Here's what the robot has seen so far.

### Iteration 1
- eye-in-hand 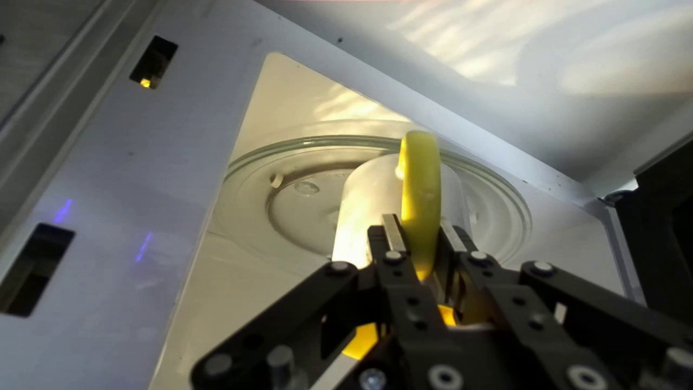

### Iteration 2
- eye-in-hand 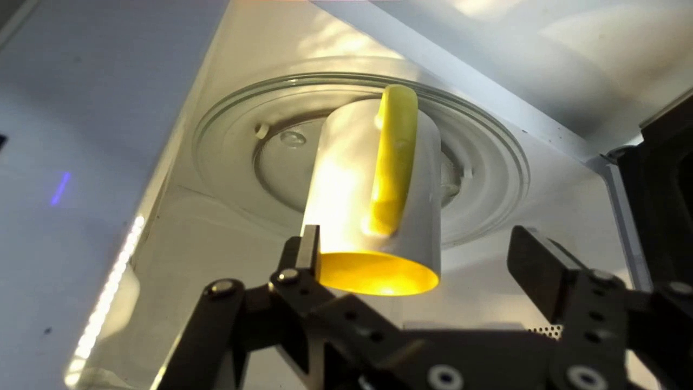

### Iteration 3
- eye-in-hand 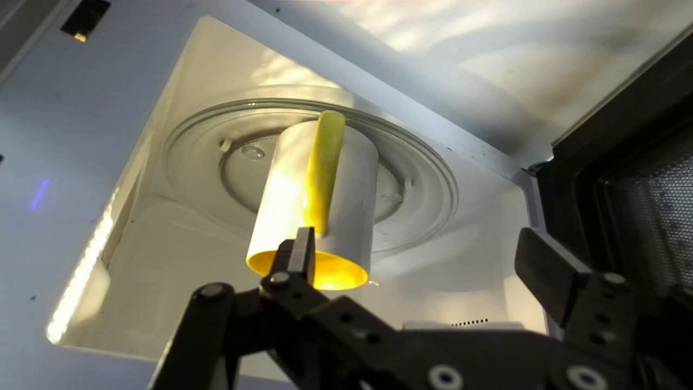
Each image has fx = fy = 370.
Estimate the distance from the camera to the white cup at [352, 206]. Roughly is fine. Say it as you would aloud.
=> Twenty-three centimetres.
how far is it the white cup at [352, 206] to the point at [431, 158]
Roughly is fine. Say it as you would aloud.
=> Eight centimetres.
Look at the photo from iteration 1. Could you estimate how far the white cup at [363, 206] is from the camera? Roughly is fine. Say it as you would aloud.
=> Twenty centimetres.
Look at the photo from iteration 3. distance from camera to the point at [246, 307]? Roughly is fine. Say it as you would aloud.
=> Eleven centimetres.
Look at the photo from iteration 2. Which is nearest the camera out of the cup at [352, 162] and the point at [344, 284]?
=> The cup at [352, 162].
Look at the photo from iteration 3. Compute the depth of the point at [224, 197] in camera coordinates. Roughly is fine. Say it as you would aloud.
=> Thirty-eight centimetres.
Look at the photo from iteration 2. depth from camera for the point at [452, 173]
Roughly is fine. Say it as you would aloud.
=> Twenty-nine centimetres.
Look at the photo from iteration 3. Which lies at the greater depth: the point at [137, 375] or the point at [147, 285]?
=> The point at [147, 285].
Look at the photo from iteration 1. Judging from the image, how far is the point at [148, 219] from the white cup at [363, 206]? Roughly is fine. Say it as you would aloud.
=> Ten centimetres.
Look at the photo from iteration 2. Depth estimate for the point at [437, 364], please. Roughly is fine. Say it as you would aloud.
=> Seven centimetres.
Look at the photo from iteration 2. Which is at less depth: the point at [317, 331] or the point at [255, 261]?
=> The point at [317, 331].
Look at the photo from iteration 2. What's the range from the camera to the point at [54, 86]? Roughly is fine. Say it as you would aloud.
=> Eleven centimetres.
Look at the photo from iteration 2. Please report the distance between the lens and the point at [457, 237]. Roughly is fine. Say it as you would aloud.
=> Thirty-seven centimetres.
